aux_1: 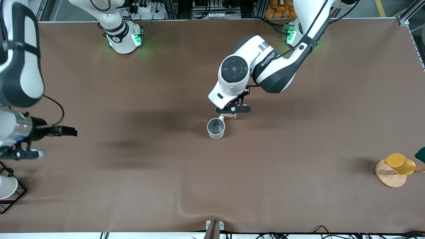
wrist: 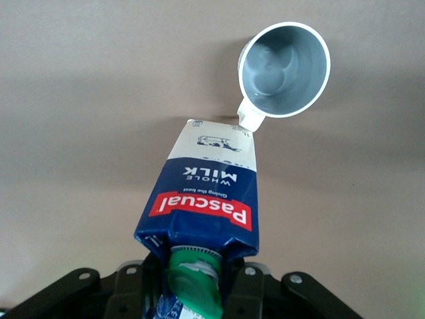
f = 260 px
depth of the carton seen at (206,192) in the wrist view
~6.2in

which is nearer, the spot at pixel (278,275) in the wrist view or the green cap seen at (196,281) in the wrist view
The green cap seen at (196,281) in the wrist view

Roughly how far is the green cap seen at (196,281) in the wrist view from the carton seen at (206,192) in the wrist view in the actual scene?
~2.1in

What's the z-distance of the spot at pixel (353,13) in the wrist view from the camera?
~11.5in

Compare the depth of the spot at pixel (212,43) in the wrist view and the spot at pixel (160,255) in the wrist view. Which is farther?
The spot at pixel (212,43) in the wrist view

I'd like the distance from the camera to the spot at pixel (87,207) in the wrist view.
~16.5in

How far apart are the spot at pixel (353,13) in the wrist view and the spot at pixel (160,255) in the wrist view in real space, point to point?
~12.9in

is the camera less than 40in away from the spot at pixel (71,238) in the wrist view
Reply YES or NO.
YES

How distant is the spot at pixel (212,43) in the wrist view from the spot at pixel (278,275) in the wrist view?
~15.4in

